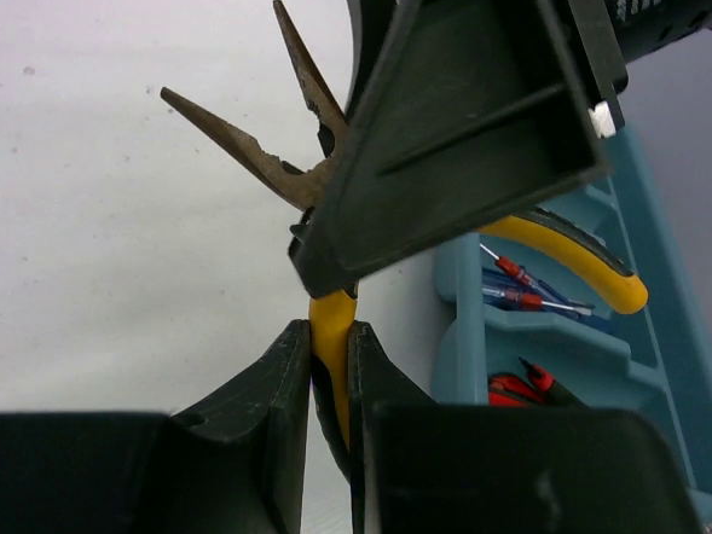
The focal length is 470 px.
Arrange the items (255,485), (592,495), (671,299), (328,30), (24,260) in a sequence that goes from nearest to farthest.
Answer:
(592,495), (255,485), (24,260), (671,299), (328,30)

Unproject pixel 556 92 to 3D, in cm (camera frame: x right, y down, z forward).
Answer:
(4.7, -4.1, 11.1)

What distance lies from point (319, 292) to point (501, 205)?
0.157 feet

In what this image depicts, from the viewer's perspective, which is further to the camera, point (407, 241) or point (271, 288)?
point (271, 288)

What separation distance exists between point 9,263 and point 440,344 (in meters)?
0.332

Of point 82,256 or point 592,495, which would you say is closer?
point 592,495

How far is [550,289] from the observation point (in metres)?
0.473

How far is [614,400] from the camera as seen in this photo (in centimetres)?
46.3

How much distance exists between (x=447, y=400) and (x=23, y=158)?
35.3cm

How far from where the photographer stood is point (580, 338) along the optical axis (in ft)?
1.322

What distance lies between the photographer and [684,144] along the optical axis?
62.2 centimetres

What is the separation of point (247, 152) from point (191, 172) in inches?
11.27

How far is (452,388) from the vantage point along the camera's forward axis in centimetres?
34.0

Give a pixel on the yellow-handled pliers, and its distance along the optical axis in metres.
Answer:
(275, 169), 0.134 metres

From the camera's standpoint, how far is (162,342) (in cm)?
31.3

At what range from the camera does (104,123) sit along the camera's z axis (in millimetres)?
379

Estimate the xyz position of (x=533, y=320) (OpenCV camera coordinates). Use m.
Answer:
(0.150, 0.045, 0.398)

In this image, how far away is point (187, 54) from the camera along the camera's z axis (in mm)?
463
